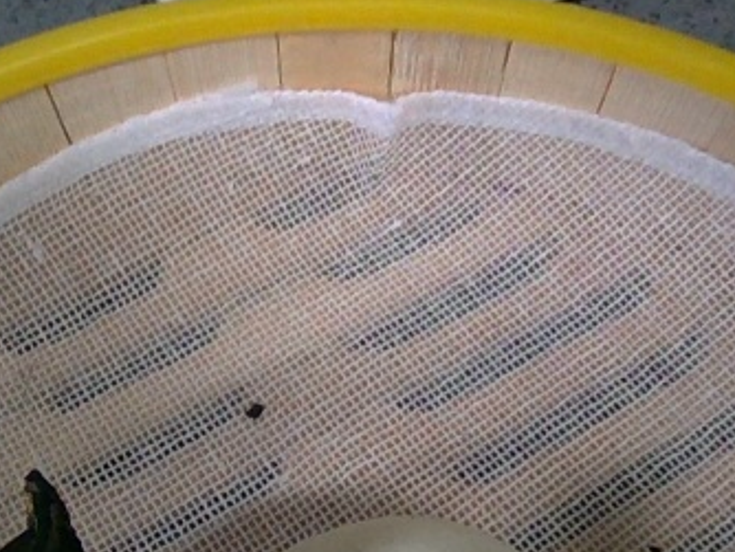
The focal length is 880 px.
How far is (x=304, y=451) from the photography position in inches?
5.23

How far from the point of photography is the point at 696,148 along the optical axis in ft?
0.449

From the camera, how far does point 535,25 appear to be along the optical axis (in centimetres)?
13.2

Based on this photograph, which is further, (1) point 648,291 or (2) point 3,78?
(1) point 648,291

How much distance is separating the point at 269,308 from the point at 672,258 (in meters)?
0.066

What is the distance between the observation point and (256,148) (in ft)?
0.474

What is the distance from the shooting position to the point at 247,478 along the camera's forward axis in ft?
0.427

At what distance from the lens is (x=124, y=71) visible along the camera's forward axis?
0.423 ft

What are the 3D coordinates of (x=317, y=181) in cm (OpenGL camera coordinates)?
(-0.8, 1.5, -14.8)

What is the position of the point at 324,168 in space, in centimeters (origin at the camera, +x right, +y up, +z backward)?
(-0.7, 1.8, -14.8)

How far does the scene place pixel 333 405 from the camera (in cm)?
13.7

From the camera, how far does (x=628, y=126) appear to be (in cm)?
13.9

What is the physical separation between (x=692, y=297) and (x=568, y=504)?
40 millimetres

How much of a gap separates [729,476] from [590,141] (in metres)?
0.056

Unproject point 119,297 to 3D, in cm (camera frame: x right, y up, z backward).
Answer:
(-4.0, -0.4, -14.1)

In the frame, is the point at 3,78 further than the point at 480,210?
No

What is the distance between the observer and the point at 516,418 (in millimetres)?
137

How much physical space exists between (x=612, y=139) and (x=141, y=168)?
0.243ft

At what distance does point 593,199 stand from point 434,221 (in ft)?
0.086

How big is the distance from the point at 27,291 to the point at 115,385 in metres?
0.020
